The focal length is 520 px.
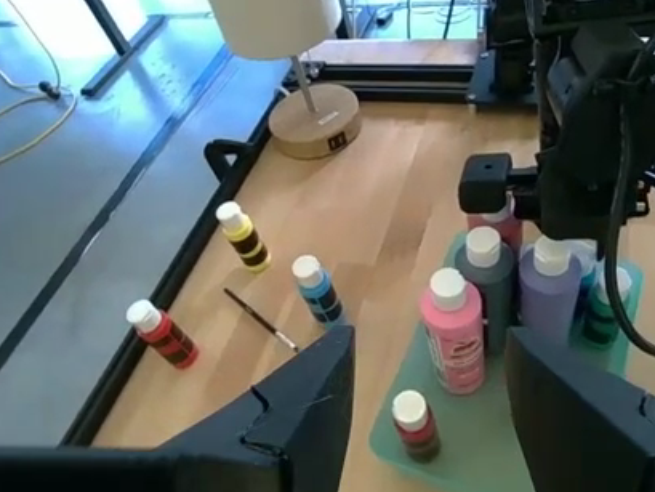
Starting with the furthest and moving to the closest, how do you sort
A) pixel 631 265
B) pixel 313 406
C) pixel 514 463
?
1. pixel 631 265
2. pixel 514 463
3. pixel 313 406

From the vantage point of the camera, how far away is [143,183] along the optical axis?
2.28 meters

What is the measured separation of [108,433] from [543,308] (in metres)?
0.47

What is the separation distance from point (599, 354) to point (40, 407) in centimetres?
170.1

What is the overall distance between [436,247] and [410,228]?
47 mm

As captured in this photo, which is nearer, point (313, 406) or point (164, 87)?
point (313, 406)

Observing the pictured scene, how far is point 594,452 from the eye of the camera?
0.07m

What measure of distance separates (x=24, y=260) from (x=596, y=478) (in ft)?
7.89

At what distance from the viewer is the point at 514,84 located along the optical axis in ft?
2.36

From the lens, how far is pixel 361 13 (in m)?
2.71

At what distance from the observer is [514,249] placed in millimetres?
437

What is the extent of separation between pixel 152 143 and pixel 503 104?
2.04 meters

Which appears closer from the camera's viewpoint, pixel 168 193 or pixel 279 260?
pixel 279 260

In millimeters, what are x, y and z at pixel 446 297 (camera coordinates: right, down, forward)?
(90, 39, 385)

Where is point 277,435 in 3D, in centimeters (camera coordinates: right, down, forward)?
(-0.6, 2.3, 6.2)

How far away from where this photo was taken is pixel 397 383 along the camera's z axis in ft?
1.71

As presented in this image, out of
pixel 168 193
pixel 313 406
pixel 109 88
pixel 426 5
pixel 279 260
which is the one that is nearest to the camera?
pixel 313 406

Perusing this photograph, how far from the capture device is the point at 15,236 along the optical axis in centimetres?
226.3

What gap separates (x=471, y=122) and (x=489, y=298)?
1.297 feet

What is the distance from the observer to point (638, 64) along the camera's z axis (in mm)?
252

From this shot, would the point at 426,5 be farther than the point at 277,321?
Yes

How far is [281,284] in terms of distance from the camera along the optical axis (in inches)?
25.38

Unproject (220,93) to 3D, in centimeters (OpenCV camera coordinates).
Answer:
(-51.2, -73.6, 259.4)
